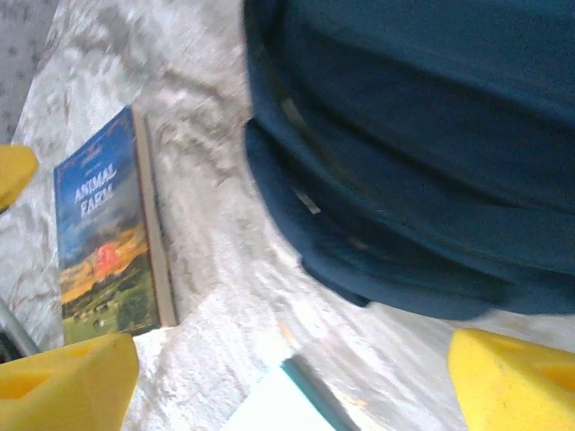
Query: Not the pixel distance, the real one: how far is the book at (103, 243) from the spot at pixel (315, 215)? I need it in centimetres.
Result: 24.6 centimetres.
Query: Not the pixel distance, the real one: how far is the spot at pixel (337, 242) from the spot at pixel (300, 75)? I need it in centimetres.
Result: 10.1 centimetres.
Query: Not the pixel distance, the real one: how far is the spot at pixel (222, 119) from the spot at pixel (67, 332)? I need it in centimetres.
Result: 25.9 centimetres.
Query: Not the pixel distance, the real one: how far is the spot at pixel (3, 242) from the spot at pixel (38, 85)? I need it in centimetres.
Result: 21.8 centimetres.
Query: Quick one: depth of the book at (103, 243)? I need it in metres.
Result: 0.330 metres.
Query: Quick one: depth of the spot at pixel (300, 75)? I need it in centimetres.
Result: 20.1 centimetres.
